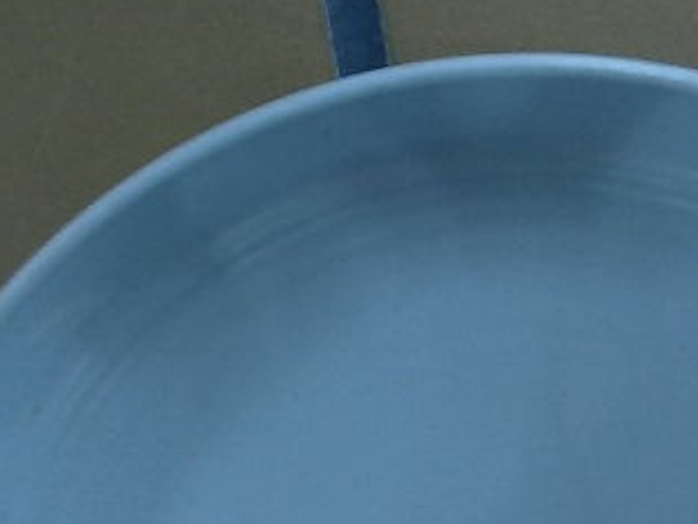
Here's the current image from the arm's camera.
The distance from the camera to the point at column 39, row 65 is 17.7 cm.
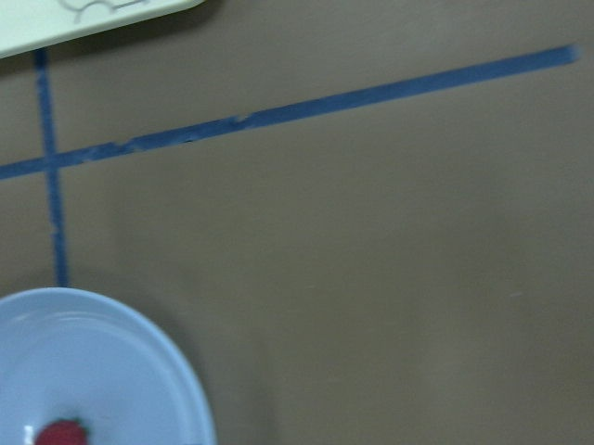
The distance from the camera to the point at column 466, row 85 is 23.9 cm.
